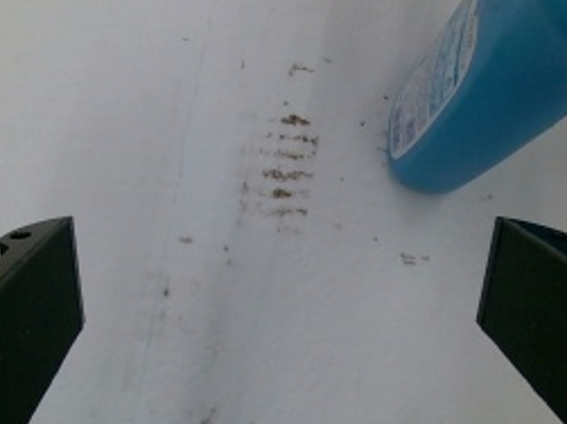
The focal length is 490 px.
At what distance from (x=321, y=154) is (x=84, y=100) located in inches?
5.73

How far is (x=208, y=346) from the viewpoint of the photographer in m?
0.265

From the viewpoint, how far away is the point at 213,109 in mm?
292

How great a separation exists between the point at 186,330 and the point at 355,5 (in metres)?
0.220

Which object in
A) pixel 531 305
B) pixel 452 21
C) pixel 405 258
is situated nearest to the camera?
pixel 531 305

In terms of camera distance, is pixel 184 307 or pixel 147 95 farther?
pixel 147 95

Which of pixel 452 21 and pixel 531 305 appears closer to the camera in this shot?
pixel 531 305

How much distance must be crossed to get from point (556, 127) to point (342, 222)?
0.139 meters

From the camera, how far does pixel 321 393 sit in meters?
0.265

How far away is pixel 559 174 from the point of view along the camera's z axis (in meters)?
0.298

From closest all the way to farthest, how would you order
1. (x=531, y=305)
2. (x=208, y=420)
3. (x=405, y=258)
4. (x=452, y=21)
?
(x=531, y=305) < (x=452, y=21) < (x=208, y=420) < (x=405, y=258)

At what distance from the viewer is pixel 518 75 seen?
6.76 inches

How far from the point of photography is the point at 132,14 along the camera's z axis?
0.985 ft

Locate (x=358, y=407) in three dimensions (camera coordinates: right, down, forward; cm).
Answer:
(4.0, 10.6, 26.5)

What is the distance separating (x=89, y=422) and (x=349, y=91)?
24.0 centimetres

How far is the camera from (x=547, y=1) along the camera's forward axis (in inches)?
5.75

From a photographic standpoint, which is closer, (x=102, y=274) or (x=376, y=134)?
(x=102, y=274)

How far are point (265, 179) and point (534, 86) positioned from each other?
0.489 ft

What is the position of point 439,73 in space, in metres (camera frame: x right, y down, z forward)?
(0.067, -0.060, 0.222)

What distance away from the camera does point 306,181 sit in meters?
0.287

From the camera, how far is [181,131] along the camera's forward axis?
28.8cm

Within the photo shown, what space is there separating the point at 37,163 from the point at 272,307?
0.162 metres

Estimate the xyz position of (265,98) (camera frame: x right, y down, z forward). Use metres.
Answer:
(-0.012, -0.068, 0.296)
